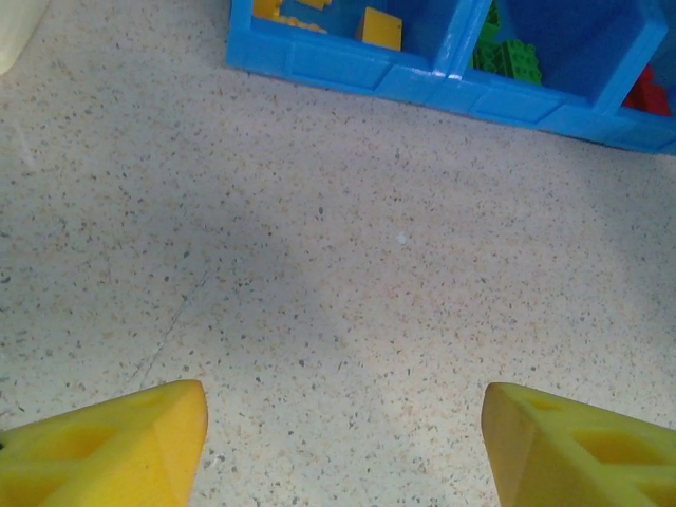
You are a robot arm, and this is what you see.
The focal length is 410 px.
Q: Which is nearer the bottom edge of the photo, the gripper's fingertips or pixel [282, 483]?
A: Pixel [282, 483] is closer to the bottom edge than the gripper's fingertips.
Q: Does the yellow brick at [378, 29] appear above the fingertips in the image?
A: Yes.
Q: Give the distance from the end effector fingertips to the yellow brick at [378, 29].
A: The separation between the fingertips and the yellow brick at [378, 29] measures 31.1 centimeters.
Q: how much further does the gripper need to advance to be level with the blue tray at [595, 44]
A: The approach-axis offset between the TCP and the blue tray is 31.8 centimeters.
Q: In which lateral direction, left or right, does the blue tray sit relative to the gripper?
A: With the gripper as reference, the blue tray sits to the right.
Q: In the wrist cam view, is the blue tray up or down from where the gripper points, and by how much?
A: To bring the jaws onto the blue tray vertically in the wrist view, the gripper should travel 7.3 centimeters up.
